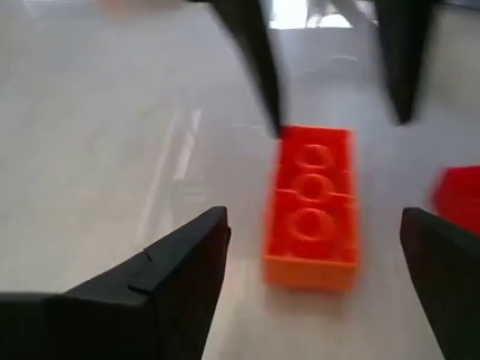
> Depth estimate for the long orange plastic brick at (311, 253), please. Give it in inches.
4.5 in
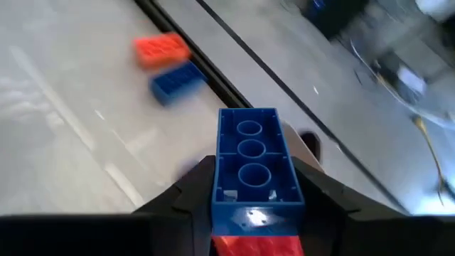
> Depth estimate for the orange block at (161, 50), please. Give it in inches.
11.9 in
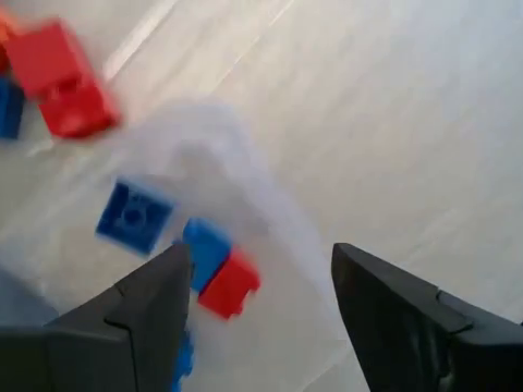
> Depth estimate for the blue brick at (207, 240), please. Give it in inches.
7.1 in
